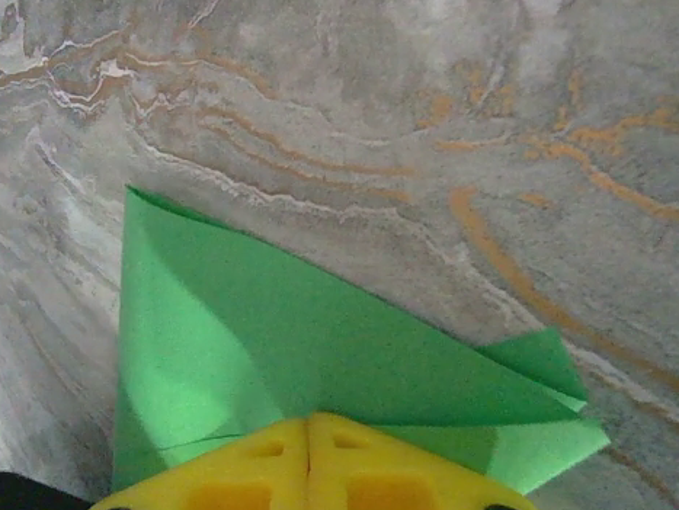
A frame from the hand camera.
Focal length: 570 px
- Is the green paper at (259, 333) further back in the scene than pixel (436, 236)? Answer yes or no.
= yes
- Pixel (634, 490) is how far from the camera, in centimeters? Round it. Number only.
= 7
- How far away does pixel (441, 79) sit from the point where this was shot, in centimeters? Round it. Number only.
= 7
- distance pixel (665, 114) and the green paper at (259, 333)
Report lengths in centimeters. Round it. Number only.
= 7
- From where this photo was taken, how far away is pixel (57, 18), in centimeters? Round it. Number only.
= 12
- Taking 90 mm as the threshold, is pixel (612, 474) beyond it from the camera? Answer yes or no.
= no
